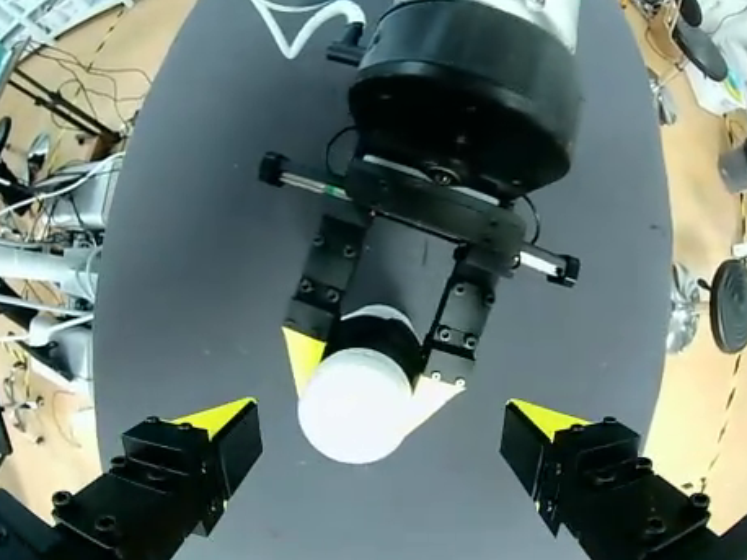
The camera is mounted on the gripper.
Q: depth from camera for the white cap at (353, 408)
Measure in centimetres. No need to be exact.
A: Approx. 11 centimetres.
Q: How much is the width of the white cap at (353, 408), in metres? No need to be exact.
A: Approx. 0.04 metres.
